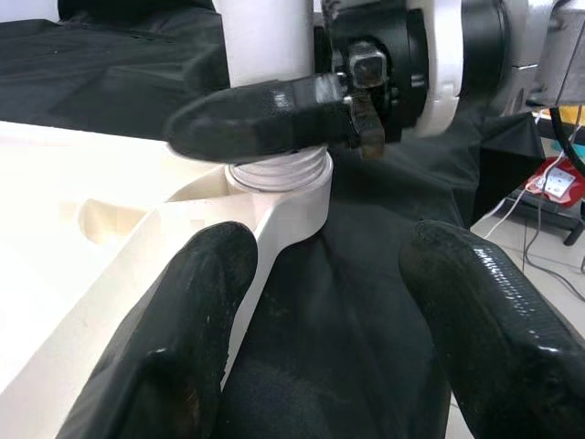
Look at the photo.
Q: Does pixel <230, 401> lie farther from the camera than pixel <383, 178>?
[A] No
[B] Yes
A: A
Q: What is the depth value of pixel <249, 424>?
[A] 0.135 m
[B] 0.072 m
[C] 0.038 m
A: A
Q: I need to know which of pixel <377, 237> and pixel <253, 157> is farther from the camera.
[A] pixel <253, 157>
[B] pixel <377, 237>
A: B
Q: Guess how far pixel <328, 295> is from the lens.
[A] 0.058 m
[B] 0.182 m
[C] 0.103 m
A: B
